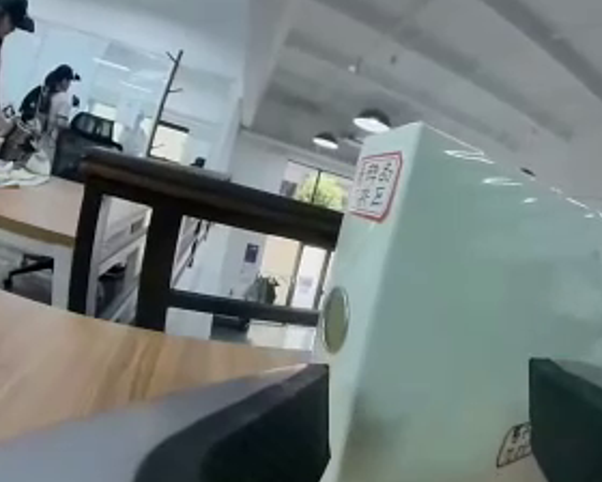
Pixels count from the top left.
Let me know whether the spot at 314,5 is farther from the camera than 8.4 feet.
yes
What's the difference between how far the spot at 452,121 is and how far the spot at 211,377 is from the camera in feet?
17.8 feet
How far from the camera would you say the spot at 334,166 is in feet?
23.0 feet
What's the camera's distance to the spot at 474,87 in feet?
15.0 feet
